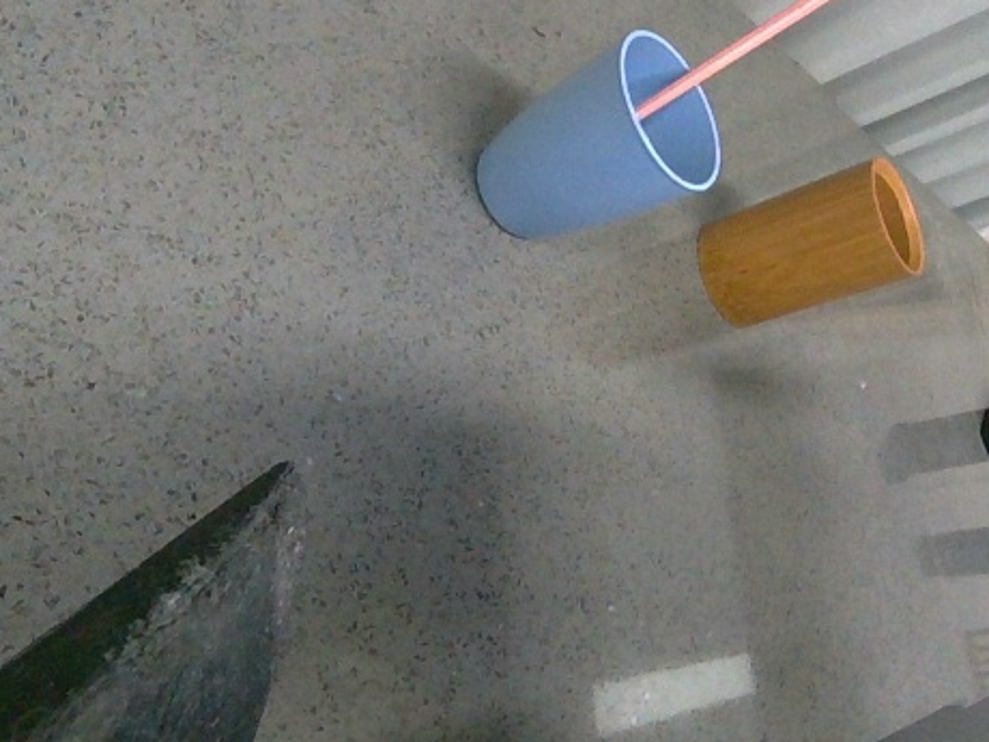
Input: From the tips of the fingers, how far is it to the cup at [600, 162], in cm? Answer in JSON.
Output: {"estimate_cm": 28.8}
